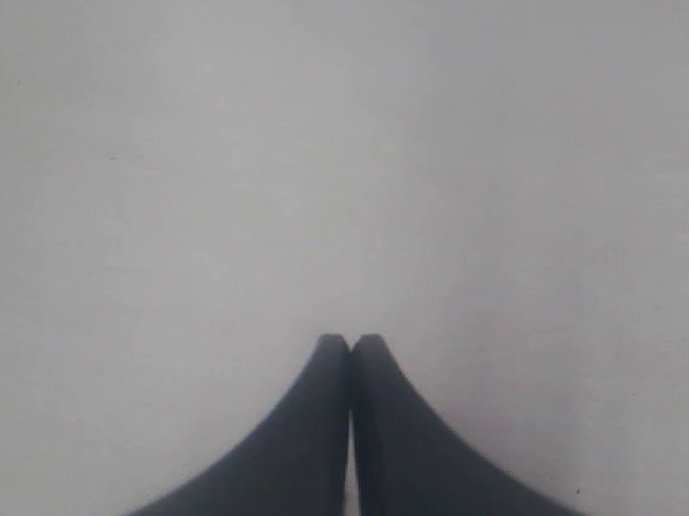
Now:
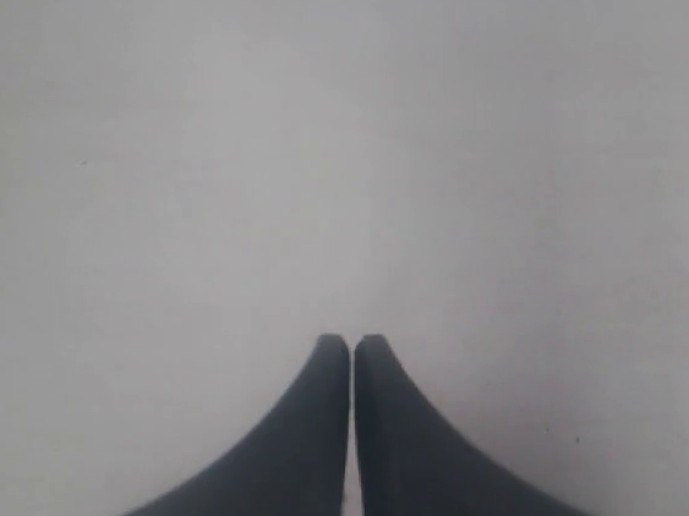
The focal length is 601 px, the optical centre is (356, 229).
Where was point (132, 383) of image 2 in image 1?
[139, 385]
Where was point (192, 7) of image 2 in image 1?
[235, 17]
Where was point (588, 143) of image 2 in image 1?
[606, 205]
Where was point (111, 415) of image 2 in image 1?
[115, 415]
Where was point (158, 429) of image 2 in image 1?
[162, 435]
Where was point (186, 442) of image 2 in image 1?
[190, 451]
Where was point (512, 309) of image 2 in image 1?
[523, 355]
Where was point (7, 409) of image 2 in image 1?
[4, 398]
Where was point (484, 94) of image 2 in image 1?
[513, 144]
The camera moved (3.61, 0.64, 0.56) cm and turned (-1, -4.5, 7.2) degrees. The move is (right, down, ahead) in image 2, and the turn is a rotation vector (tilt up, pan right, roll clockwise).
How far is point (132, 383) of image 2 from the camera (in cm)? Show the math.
Match in image 1: (139, 385)
Lens distortion: small
With the camera's turn undone = (139, 385) rotated by (1, 4.5, -7.2) degrees = (212, 393)
Shift in x = 212 - 132 = 80 px
Pixels from centre = 212 - 356 = -144 px
Depth = (focal length * move right - pixels from centre * move ahead) / shift = (601 * 3.61 - (-144) * 0.56) / 80 = (2169.61 - (-80.64)) / 80 = 2250.25 / 80 = 28.1 cm
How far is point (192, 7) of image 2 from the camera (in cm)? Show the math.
Match in image 1: (235, 17)
Lens distortion: small
With the camera's turn undone = (235, 17) rotated by (1, 4.5, -7.2) degrees = (257, 22)
Shift in x = 257 - 192 = 65 px
Pixels from centre = 257 - 356 = -99 px
Depth = (focal length * move right - pixels from centre * move ahead) / shift = (601 * 3.61 - (-99) * 0.56) / 65 = (2169.61 - (-55.44)) / 65 = 2225.05 / 65 = 34.2 cm
